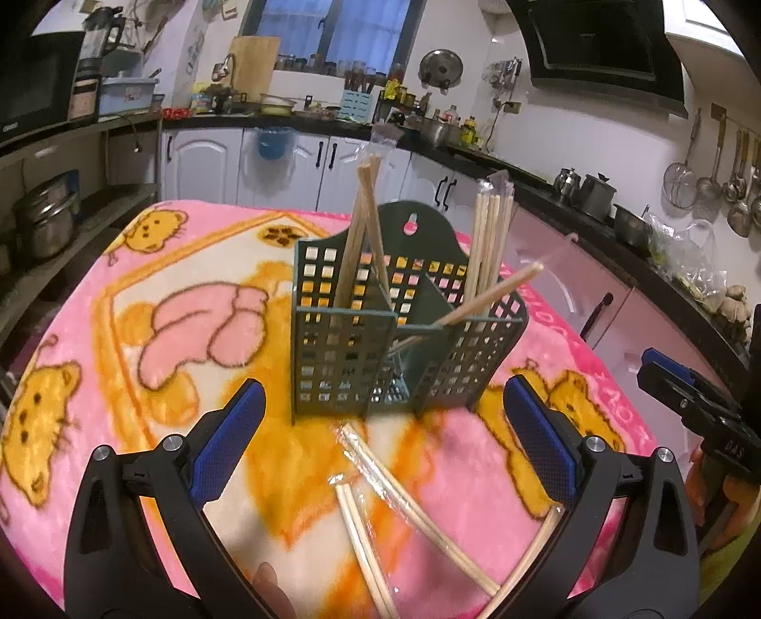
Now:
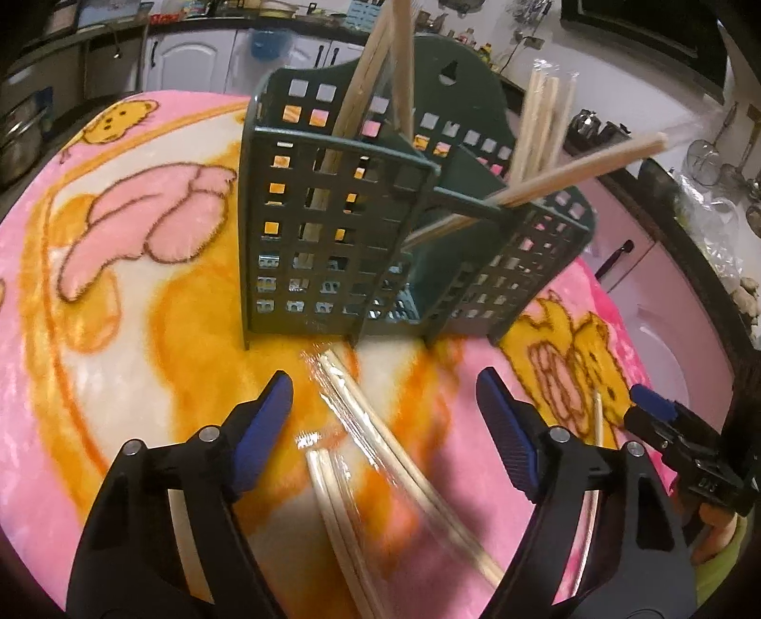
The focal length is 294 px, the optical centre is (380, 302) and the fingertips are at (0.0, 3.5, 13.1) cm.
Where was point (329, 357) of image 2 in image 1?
[348, 428]
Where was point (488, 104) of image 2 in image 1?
[443, 239]
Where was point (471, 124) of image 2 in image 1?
[432, 257]
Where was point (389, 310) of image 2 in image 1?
[387, 394]
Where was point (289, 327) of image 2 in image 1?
[321, 410]
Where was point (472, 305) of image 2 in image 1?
[446, 386]
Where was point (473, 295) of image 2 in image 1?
[442, 380]
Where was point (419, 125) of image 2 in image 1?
[395, 267]
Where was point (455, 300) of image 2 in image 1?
[429, 385]
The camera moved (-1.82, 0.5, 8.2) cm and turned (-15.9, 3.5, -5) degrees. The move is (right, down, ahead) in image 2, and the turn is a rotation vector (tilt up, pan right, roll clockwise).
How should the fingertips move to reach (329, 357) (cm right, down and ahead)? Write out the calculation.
Match in image 1: (348, 428)
Lens distortion: too large to triangulate
Estimated depth ≈ 14.7 cm
Right of the camera = (x − centre x) × depth ÷ focal length = (329 − 380) × 14.7 ÷ 294 = -2.5 cm
Down from the camera = (y − centre y) × depth ÷ focal length = (357 − 302) × 14.7 ÷ 294 = 2.8 cm
From the fingertips = (right, down, depth) − fingertips = (-2.5, 2.8, 14.7) − (0.0, 3.5, 13.1) = (-2.5, -0.7, 1.6) cm
Would closing now pinch that exact spot? no
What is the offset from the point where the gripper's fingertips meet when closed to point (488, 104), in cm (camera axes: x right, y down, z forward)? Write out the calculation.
Match in image 1: (443, 239)
Lens distortion: too large to triangulate
Estimated depth ≈ 13.6 cm
Right of the camera ≈ 6.4 cm
Down from the camera ≈ -11.8 cm
From the fingertips = (right, down, depth) − fingertips = (6.4, -11.8, 13.6) − (0.0, 3.5, 13.1) = (6.4, -15.3, 0.5) cm
Would closing now pinch that exact spot? no
